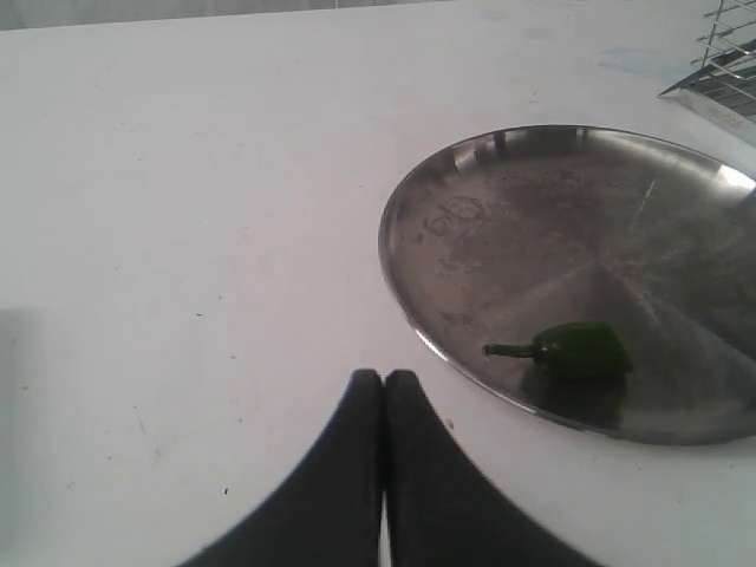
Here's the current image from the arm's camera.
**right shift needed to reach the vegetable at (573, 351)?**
yes

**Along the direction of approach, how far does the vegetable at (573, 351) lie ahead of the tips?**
about 134 mm

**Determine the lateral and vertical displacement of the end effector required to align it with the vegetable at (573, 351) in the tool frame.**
right by 88 mm and down by 62 mm

